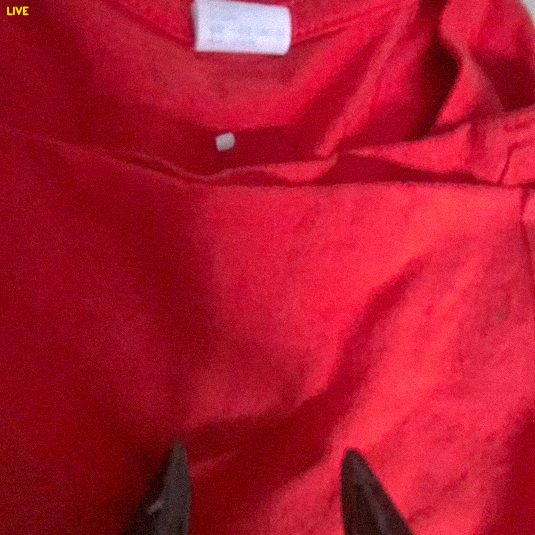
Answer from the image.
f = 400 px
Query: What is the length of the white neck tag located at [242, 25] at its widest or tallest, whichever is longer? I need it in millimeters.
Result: 28 mm.
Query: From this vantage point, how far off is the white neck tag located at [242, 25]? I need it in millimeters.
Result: 108 mm.
